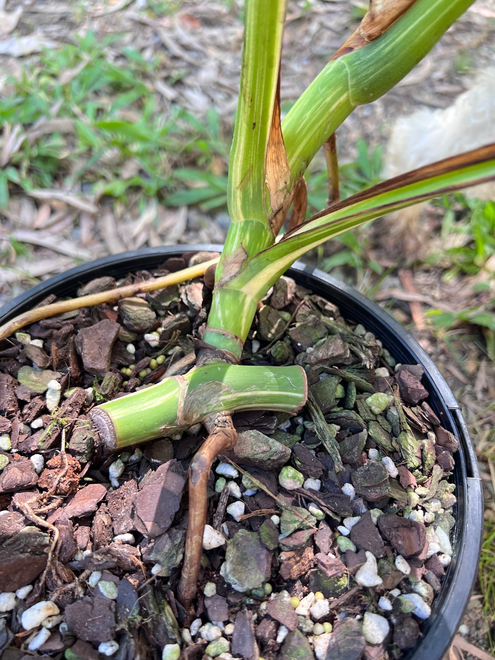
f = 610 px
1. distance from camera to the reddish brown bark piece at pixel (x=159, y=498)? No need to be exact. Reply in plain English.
The camera's distance to the reddish brown bark piece at pixel (x=159, y=498) comes out to 10 inches.
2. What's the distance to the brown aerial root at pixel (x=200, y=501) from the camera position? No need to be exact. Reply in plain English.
As far as I can tell, the brown aerial root at pixel (x=200, y=501) is 9 inches from the camera.
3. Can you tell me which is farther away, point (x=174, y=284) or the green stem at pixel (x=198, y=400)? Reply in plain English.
As for point (x=174, y=284) and the green stem at pixel (x=198, y=400), the farther away is point (x=174, y=284).
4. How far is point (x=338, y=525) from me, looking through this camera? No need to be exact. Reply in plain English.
The camera sees point (x=338, y=525) at a depth of 10 inches.
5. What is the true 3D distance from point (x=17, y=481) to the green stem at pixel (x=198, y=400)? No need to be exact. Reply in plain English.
distance from point (x=17, y=481) to the green stem at pixel (x=198, y=400) is roughly 3 inches
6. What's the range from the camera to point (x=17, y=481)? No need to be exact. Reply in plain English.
The camera depth at point (x=17, y=481) is 10 inches.
